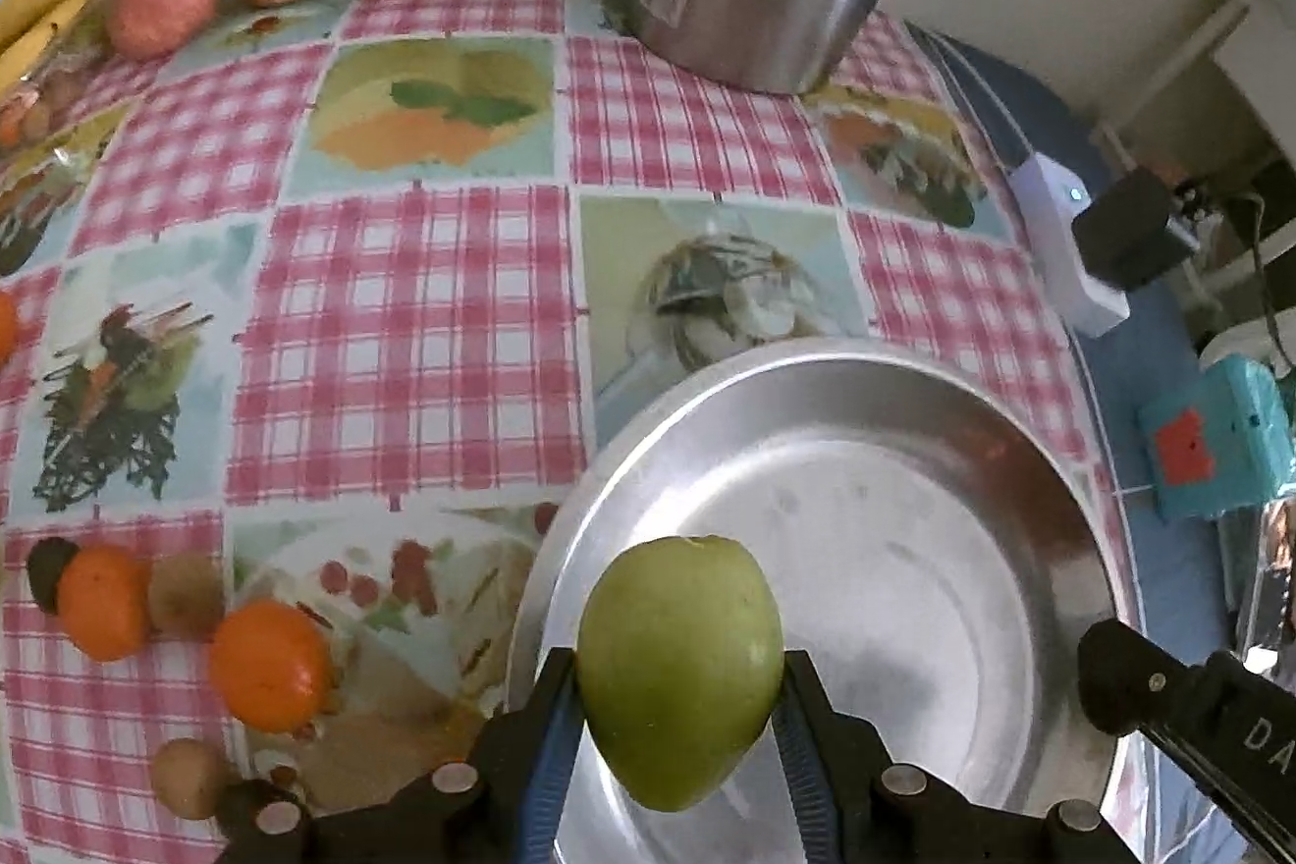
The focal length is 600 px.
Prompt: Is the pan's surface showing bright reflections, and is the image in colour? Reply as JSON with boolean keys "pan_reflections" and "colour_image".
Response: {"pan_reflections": true, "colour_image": true}

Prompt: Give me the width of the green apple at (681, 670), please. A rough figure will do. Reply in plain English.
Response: That'd be about 4 cm.

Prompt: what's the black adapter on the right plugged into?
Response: the white power strip

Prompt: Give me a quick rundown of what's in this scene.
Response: A gripper is holding a green fruit at a shiny round metal pan on a table covered with a pink checked, food-print cloth. Orange fruits and small brown and dark round items sit on the left, with part of a metal pot at the top. On the right there's a white power strip with a black plug, plus a teal object with a red patch.

